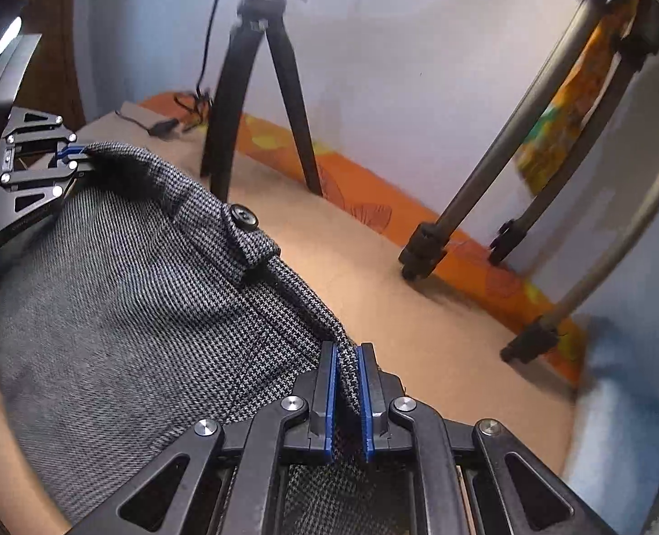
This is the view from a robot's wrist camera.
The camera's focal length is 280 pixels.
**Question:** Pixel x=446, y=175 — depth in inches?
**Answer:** 9.0

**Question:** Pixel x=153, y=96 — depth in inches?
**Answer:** 15.8

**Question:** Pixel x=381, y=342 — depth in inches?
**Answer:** 6.7

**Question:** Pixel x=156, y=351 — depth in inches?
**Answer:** 4.8

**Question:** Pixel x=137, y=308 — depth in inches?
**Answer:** 5.0

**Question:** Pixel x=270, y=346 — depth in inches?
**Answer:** 5.1

